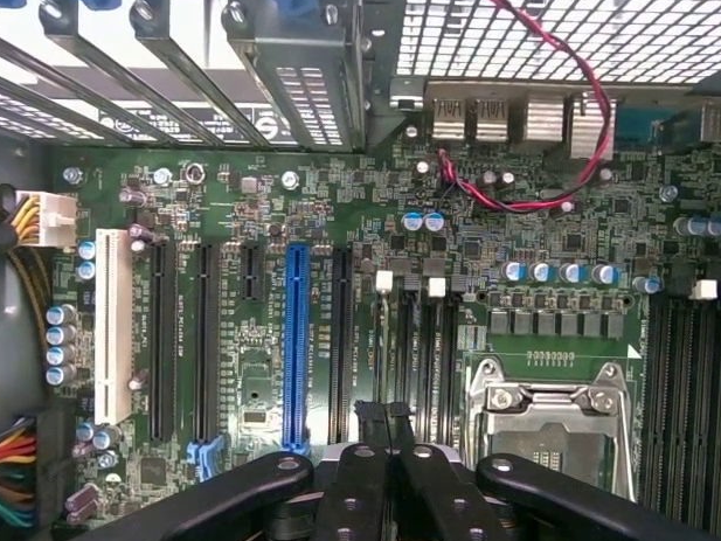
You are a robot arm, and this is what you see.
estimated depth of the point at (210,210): 21 cm
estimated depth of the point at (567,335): 20 cm
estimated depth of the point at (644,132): 20 cm
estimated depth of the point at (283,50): 10 cm
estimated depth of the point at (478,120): 19 cm
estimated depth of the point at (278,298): 21 cm
